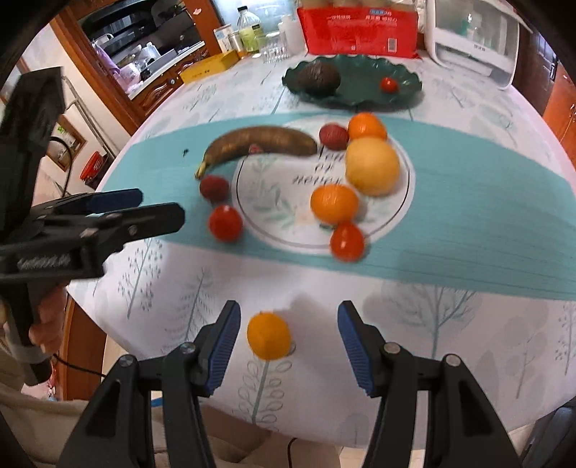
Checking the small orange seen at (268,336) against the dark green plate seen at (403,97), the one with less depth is the small orange.
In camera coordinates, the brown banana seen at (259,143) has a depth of 232 millimetres.
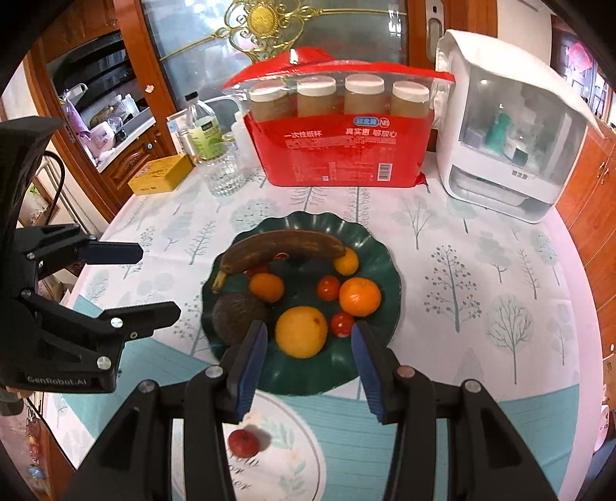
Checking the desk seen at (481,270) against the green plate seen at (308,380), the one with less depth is the green plate.
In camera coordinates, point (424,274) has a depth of 285 millimetres.
